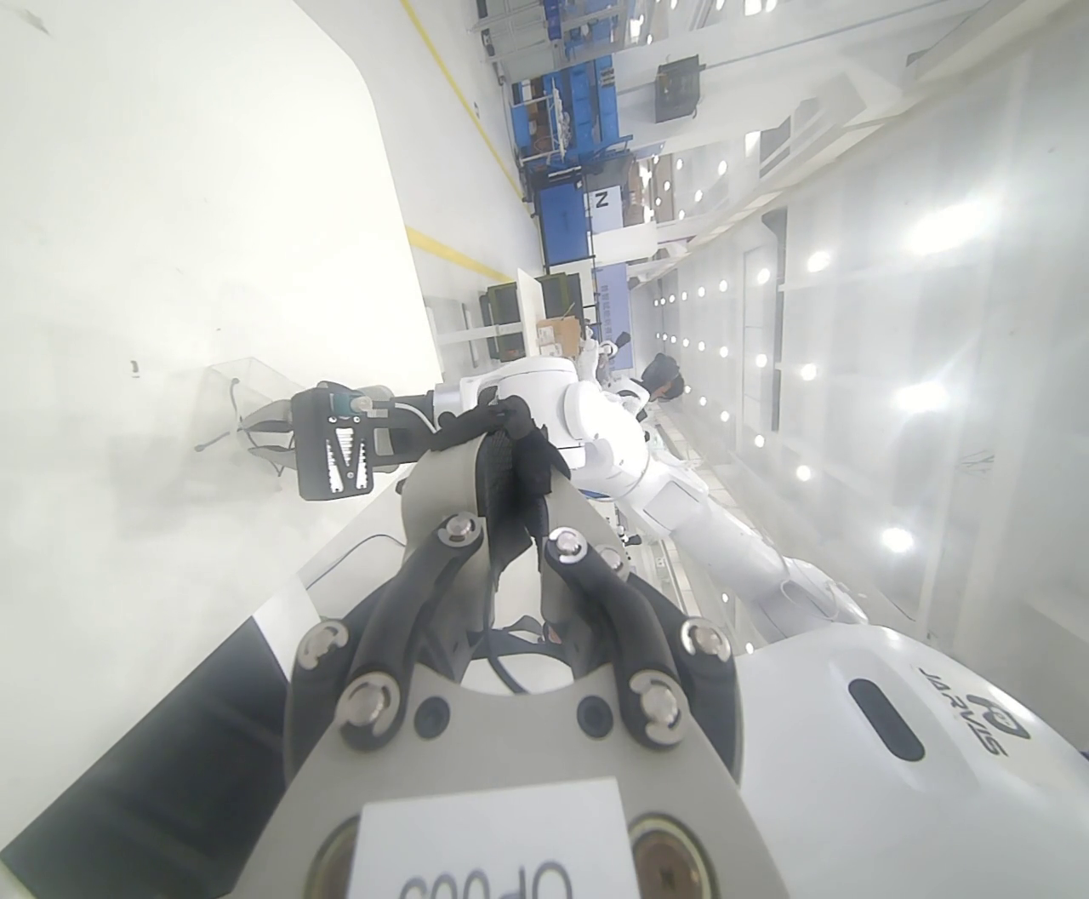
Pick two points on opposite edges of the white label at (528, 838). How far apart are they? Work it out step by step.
Actual span ≈ 3.4 cm
Opposite edges: (355, 838), (628, 838)
Span in pixels = 628 - 355 = 273 px
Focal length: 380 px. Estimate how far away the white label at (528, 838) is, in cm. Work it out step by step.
Depth = focal length × actual span / span in pixels = 380 × 3.4 / 273 = 4.7 cm
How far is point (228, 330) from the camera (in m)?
0.330
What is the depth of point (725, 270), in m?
6.089
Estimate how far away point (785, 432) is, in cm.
547.8
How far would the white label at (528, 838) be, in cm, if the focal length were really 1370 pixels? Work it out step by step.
Depth = focal length × actual span / span in pixels = 1370 × 3.4 / 273 = 17.1 cm
